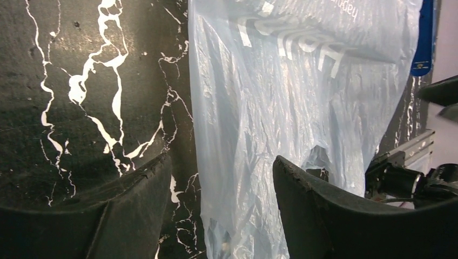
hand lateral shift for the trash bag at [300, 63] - Right: 8.8 centimeters.
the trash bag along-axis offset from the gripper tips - 14.8 centimeters.
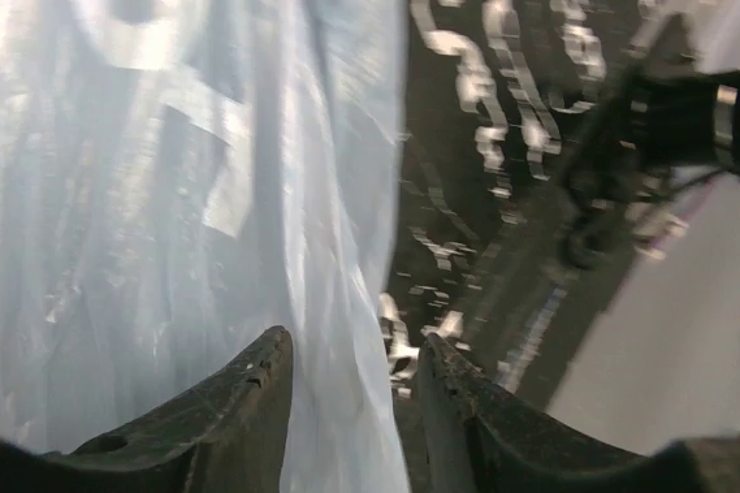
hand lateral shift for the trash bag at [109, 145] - Left: 7.9 centimeters.
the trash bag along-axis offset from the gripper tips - 6.5 centimeters.
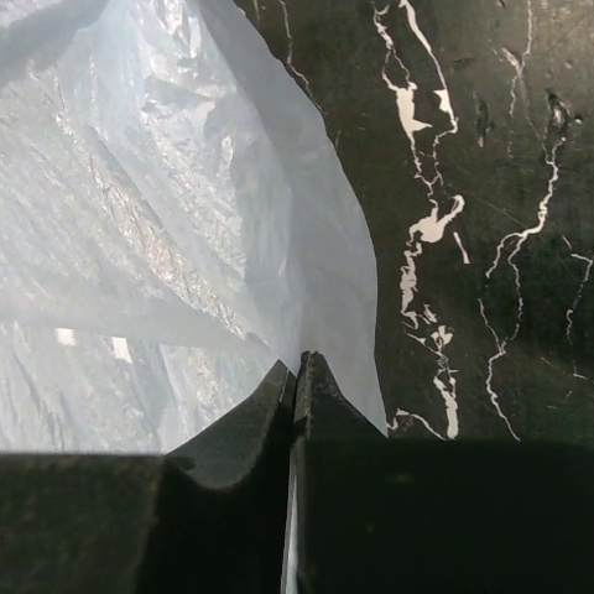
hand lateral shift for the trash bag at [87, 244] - Left: 8.9 centimeters.
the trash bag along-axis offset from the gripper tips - 7.8 centimeters.
